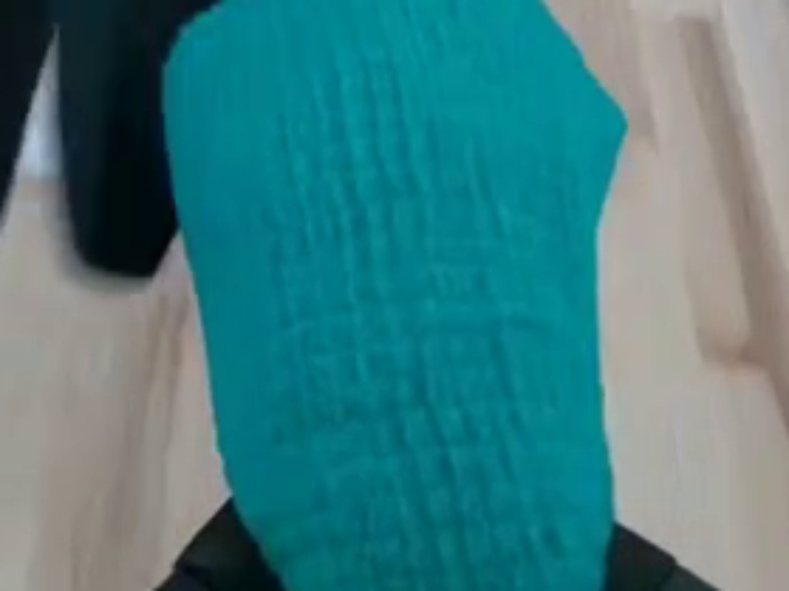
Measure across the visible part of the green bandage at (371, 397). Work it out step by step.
Physical size ≈ 3.5 cm
Edge pixels: (213, 397), (603, 397)
Size in pixels = 603 - 213 = 390 px
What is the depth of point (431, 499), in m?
0.071
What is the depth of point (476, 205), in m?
0.076
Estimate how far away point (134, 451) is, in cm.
28.1
